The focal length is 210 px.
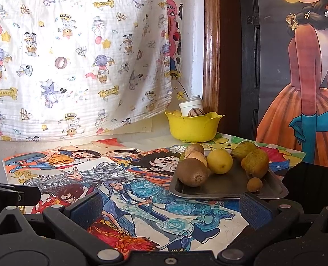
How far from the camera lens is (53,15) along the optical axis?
456 millimetres

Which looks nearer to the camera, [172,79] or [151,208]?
[151,208]

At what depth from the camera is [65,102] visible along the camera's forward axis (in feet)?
1.68

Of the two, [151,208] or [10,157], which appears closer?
[151,208]

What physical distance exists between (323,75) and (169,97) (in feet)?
2.21

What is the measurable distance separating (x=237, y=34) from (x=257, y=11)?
0.567 ft

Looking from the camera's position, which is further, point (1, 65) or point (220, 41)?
point (220, 41)

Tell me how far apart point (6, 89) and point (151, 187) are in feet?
1.38

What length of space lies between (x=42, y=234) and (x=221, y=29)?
36.38 inches

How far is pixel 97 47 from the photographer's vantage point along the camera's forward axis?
21.69 inches

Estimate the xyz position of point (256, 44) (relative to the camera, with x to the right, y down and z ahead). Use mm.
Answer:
(437, -430, 887)

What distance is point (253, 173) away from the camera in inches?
14.65

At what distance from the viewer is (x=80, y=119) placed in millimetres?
555

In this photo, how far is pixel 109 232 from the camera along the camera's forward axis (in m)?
0.23

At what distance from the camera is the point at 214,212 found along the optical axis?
10.69 inches

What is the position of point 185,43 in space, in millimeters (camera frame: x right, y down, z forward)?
(89, -387, 858)

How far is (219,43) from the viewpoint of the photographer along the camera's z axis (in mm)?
803
